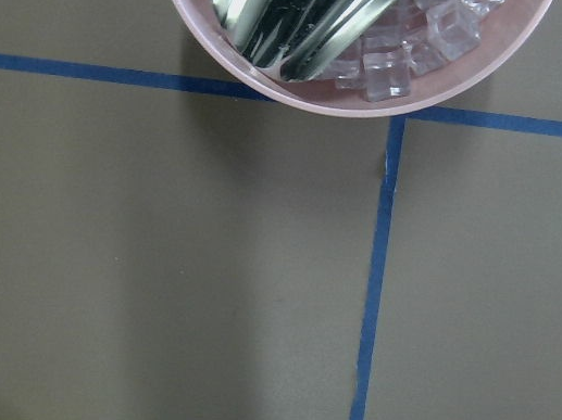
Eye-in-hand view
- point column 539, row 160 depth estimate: 33.3 centimeters
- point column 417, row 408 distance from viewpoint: 35.3 centimeters
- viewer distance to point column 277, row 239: 34.6 centimeters
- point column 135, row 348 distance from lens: 35.8 centimeters
